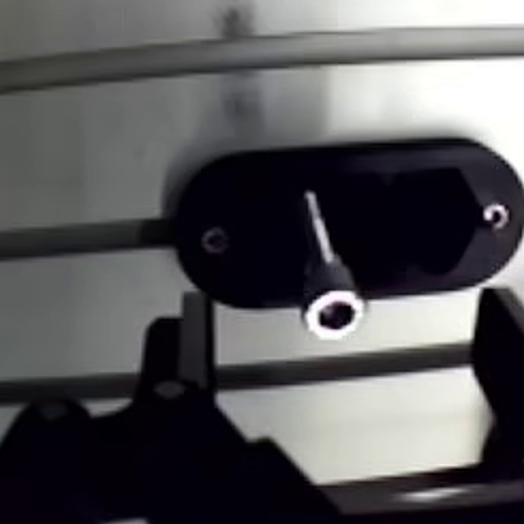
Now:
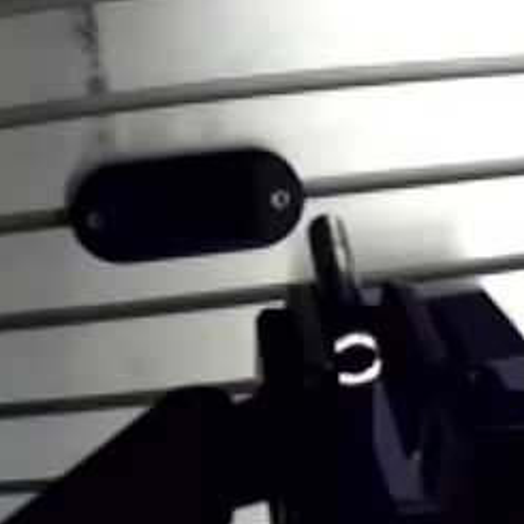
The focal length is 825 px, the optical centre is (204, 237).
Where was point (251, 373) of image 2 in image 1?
[416, 464]
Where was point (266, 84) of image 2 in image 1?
[479, 42]
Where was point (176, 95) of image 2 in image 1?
[350, 48]
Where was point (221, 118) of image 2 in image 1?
[413, 89]
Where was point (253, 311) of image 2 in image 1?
[431, 378]
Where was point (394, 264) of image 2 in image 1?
out of view
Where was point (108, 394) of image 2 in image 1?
hidden
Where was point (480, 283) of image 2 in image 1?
out of view
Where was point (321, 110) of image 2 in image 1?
out of view
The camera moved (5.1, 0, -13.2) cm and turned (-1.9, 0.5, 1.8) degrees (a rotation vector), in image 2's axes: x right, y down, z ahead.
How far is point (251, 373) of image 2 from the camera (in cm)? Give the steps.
In image 1: (416, 464)
Lens distortion: too large to triangulate
Depth by eye ≈ 40.8 cm
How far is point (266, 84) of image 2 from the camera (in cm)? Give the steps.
In image 1: (479, 42)
Lens distortion: too large to triangulate
Depth by eye ≈ 36.3 cm
